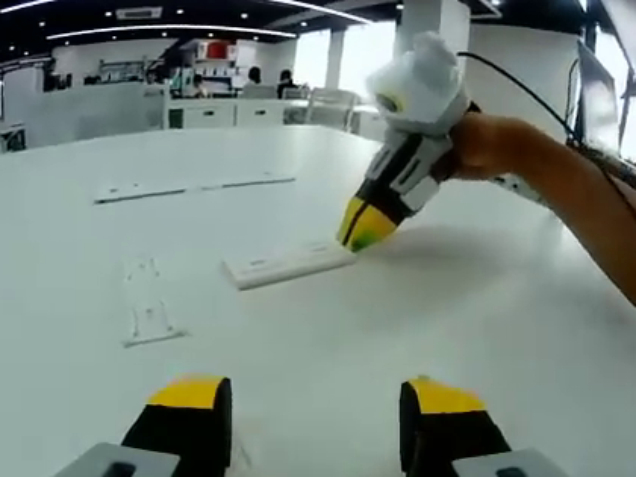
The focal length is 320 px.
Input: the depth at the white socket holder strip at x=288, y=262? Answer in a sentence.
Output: Measured from the camera, the white socket holder strip at x=288, y=262 is 25.3 cm away.
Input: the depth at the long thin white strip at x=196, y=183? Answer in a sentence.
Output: Measured from the camera, the long thin white strip at x=196, y=183 is 40.4 cm away.
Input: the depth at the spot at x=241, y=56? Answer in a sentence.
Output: Measured from the camera, the spot at x=241, y=56 is 548.3 cm away.
